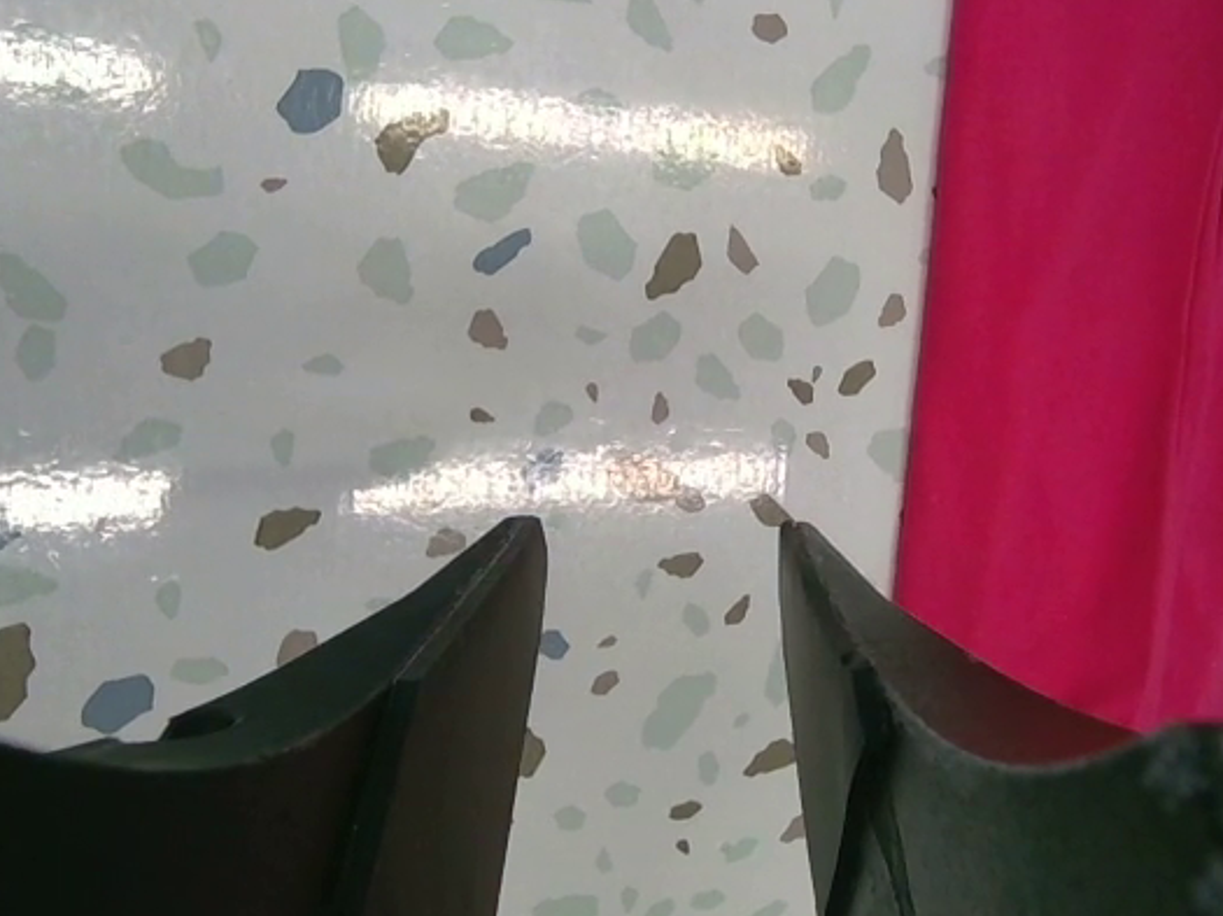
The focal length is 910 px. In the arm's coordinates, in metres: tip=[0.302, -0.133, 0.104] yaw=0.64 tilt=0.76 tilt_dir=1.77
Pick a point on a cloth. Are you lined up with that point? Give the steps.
Cloth: at (1198, 3)
Going straight down, the gripper lands at: (532, 421)
Error right in the image: about 0.220 m
Error up in the image: about 0.125 m
Image right, in the arm's axes = (cos(yaw), sin(yaw)) = (cos(0.64), sin(0.64)) = (0.802, 0.597)
Image up, in the arm's axes = (-sin(yaw), cos(yaw)) = (-0.597, 0.802)
Move = error right * image right + error up * image up = 0.220 * (0.802, 0.597) + 0.125 * (-0.597, 0.802) = (0.102, 0.232) m
Goal = tip + move = (0.302, -0.133) + (0.102, 0.232) = (0.404, 0.099) m
Length of the move = sqrt(0.102^2 + 0.232^2) = 0.253 m
Lined up (within 0.02 m)? 0.253 >= 0.02, so no
